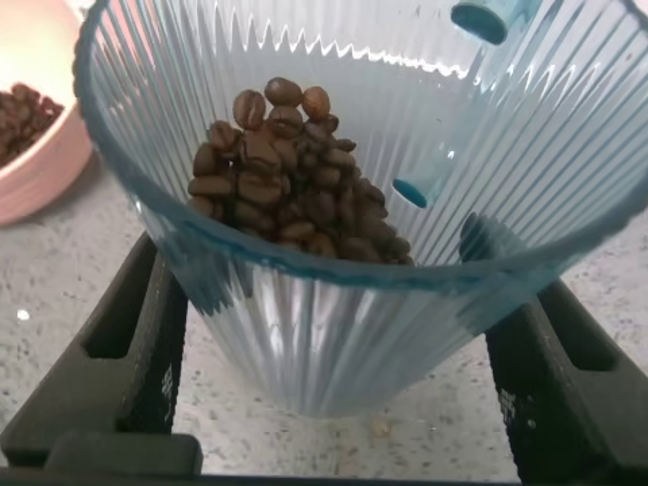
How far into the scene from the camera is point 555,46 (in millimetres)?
100

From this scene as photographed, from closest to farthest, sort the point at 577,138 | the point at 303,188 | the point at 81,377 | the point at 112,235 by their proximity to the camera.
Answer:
the point at 81,377, the point at 577,138, the point at 303,188, the point at 112,235

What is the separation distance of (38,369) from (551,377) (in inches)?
8.95

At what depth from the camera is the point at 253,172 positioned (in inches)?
4.41

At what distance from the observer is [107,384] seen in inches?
2.76

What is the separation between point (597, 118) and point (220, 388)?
19.1 cm

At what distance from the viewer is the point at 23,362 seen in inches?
8.23

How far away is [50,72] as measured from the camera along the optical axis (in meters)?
0.25

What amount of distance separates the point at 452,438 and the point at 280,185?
171 millimetres

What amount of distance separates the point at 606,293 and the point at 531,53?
8.06 inches

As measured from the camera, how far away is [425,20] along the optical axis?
12.1 centimetres

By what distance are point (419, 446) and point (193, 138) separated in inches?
7.12

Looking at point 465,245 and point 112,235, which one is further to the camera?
point 112,235

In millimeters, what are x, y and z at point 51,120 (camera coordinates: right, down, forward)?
(-164, -74, 252)

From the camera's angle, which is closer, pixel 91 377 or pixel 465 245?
pixel 91 377

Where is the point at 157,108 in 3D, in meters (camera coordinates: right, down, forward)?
(-0.037, -0.030, 0.096)

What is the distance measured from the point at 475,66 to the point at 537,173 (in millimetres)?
36

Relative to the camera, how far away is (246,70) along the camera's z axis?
0.12 meters

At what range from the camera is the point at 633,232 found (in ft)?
0.92

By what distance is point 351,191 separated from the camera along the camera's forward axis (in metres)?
0.12

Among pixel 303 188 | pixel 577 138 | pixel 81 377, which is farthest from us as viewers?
pixel 303 188

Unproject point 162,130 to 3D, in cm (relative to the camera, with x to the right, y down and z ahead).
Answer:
(-3.7, -2.6, 10.0)

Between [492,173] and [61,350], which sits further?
[61,350]
